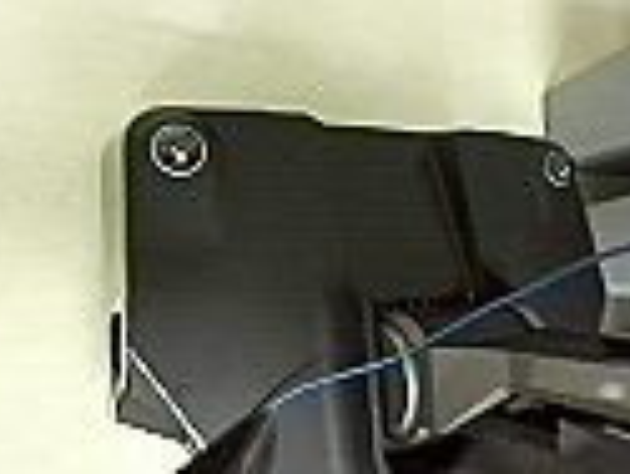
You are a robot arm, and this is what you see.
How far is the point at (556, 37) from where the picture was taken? 114.1 centimetres or so.
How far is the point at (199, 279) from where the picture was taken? 46.2 centimetres or so.
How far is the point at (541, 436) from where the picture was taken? 34.0 centimetres or so.
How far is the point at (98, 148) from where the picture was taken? 72.0 centimetres or so.
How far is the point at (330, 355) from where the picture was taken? 46.7 centimetres or so.
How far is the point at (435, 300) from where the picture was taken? 56.6 centimetres or so.
